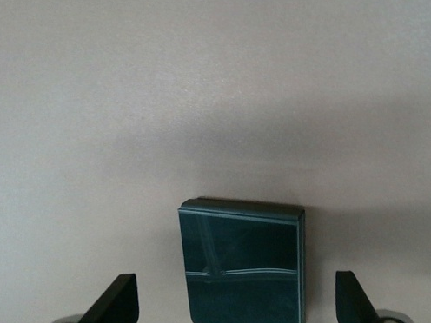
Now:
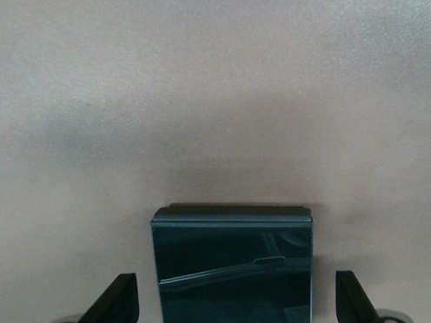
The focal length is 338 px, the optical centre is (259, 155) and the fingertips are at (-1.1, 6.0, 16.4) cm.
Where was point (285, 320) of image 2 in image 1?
[278, 303]
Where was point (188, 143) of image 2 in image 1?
[212, 149]
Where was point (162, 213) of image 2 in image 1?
[188, 203]
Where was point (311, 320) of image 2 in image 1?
[300, 306]
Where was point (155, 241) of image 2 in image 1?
[182, 225]
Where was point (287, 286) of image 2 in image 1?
[279, 273]
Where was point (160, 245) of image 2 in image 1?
[185, 229]
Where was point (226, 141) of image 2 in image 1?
[239, 148]
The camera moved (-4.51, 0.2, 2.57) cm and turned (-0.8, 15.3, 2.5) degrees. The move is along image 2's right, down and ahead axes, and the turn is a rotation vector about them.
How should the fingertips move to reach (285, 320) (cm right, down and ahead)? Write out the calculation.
Same point in image 1: (278, 303)
Lens distortion: small
With the camera's turn undone = (278, 303) rotated by (0.8, -15.3, -2.5) degrees = (193, 301)
Disparity in x = 193 - 285 = -92 px
Pixels from centre = 193 - 259 = -66 px
Depth = (focal length * move right - pixels from centre * move ahead) / disparity = (338 * (-4.51) - (-66) * 2.57) / (-92) = (-1524.38 - (-169.62)) / (-92) = -1354.76 / (-92) = 14.7 cm
Right of the camera = (x - centre x) * depth / focal length = (285 - 259) * 14.7 / 338 = 1.1 cm
Down from the camera = (y - centre y) * depth / focal length = (320 - 155) * 14.7 / 338 = 7.2 cm
Offset = (right, down, depth) - fingertips = (1.1, 7.2, 14.7) - (-1.1, 6.0, 16.4) = (2.2, 1.2, -1.7) cm
Between the fingers? maybe
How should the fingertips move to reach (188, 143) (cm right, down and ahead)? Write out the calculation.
Same point in image 1: (212, 149)
Lens distortion: small
With the camera's turn undone = (212, 149) rotated by (0.8, -15.3, -2.5) degrees = (114, 148)
Disparity in x = 114 - 188 = -74 px
Pixels from centre = 114 - 259 = -145 px
Depth = (focal length * move right - pixels from centre * move ahead) / disparity = (338 * (-4.51) - (-145) * 2.57) / (-74) = (-1524.38 - (-372.65)) / (-74) = -1151.73 / (-74) = 15.6 cm
Right of the camera = (x - centre x) * depth / focal length = (188 - 259) * 15.6 / 338 = -3.3 cm
Down from the camera = (y - centre y) * depth / focal length = (143 - 155) * 15.6 / 338 = -0.6 cm
Offset = (right, down, depth) - fingertips = (-3.3, -0.6, 15.6) - (-1.1, 6.0, 16.4) = (-2.2, -6.6, -0.8) cm
Between the fingers? no
